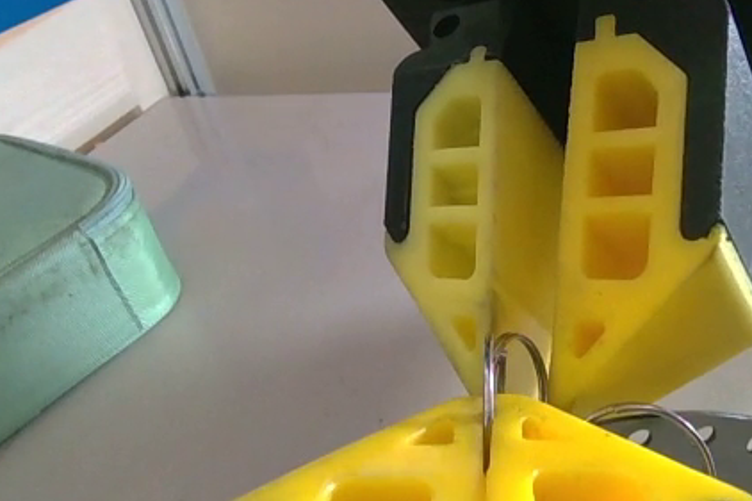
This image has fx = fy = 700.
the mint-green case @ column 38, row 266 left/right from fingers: Left 243 millimetres.
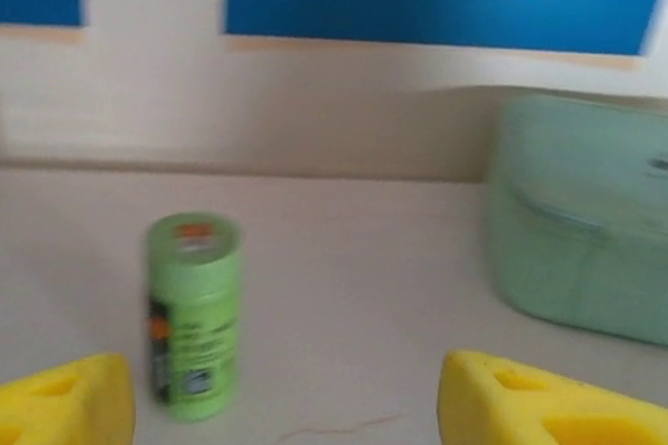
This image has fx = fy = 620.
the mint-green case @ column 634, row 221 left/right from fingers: Right 228 millimetres.
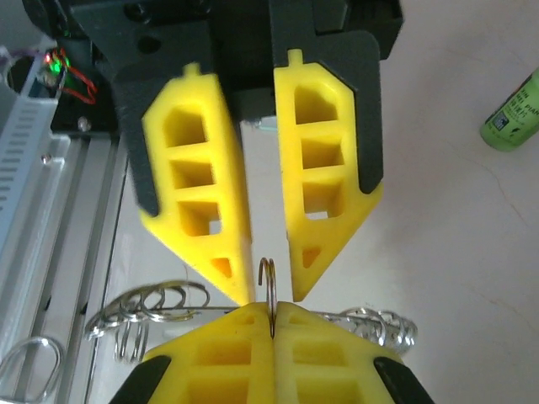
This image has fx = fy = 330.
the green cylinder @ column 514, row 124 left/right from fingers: Right 272 millimetres.
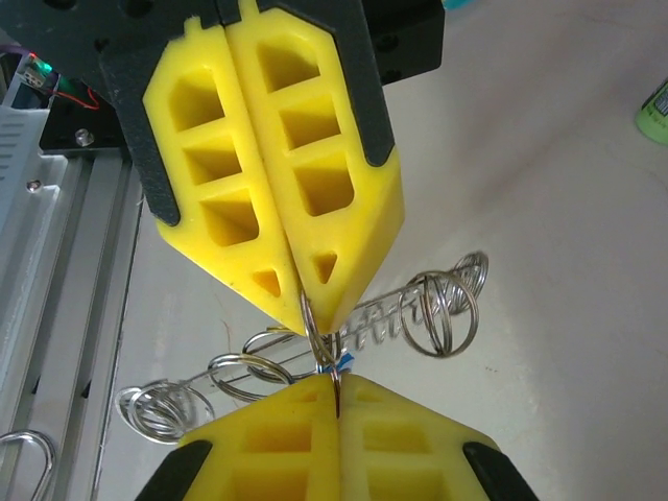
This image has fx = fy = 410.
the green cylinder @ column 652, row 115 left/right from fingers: Right 267 millimetres.
